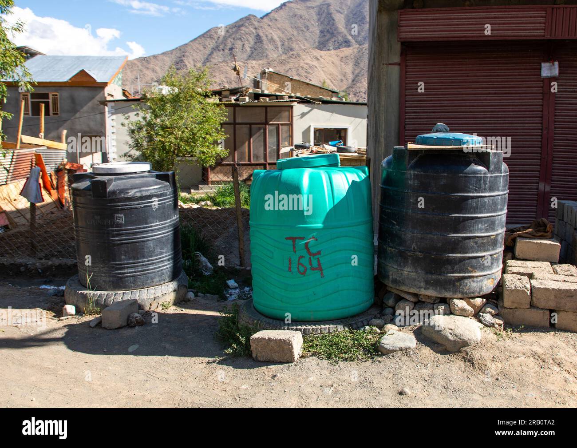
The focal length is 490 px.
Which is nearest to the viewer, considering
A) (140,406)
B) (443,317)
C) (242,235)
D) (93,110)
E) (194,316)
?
(140,406)

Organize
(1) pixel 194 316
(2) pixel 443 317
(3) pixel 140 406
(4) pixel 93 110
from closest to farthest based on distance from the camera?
(3) pixel 140 406, (2) pixel 443 317, (1) pixel 194 316, (4) pixel 93 110

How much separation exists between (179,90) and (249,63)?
175 feet

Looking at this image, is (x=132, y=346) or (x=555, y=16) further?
(x=555, y=16)

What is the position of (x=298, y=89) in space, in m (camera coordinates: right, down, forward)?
(0.50, -7.00, 25.72)

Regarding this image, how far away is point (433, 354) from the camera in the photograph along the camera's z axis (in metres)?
4.43

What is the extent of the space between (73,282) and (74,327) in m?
0.88

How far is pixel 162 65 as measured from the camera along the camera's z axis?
7669 cm

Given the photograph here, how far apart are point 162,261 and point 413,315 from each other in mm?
3144

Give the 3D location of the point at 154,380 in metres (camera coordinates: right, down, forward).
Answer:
(-1.19, 1.39, 4.37)

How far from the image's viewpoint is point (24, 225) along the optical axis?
11.2m

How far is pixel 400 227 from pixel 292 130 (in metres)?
15.1

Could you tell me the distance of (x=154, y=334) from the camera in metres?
5.39

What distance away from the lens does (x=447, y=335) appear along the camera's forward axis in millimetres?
4445

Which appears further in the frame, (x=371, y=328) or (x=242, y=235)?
(x=242, y=235)

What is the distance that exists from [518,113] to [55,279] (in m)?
7.44

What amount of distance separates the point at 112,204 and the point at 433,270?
367 centimetres

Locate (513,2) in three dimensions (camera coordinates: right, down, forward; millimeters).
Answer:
(3191, -3132, 6973)

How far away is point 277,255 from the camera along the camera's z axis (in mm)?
4781

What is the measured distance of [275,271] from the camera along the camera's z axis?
482 centimetres

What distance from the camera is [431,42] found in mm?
7051

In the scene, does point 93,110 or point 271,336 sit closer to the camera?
point 271,336

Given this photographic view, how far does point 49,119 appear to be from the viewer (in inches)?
883
